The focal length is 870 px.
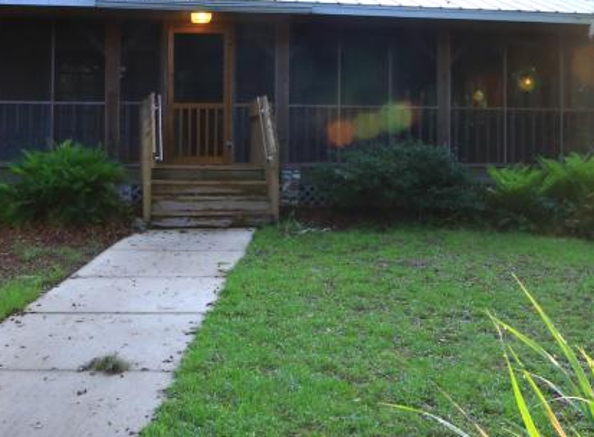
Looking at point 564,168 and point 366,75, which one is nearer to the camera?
point 564,168

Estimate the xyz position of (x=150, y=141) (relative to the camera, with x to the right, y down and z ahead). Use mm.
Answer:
(-1732, -919, 10218)

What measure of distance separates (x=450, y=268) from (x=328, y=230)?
2539 mm

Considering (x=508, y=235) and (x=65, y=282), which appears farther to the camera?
(x=508, y=235)

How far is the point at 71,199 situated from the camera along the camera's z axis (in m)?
9.91

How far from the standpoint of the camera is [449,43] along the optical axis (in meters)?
12.2

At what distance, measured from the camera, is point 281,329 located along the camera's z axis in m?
5.41

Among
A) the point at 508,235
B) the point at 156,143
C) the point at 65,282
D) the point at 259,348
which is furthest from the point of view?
the point at 156,143

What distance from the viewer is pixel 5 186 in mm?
10245

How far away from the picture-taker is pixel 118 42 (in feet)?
38.2

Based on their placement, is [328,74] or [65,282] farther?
[328,74]

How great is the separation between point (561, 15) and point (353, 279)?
5.76 m

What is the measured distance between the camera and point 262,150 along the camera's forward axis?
1151 centimetres

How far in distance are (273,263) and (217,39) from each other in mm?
6494

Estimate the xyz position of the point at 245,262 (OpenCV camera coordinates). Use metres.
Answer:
(-0.46, 0.38, 7.85)

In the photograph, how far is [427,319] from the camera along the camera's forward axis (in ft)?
18.8

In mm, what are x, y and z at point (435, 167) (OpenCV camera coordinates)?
(1620, -607, 10130)

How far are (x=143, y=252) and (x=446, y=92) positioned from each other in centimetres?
554

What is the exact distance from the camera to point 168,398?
406 centimetres

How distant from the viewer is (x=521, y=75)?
44.3ft

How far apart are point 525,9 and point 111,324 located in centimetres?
771

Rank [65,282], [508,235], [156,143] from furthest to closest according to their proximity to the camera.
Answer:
[156,143] > [508,235] > [65,282]

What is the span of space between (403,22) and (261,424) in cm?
968
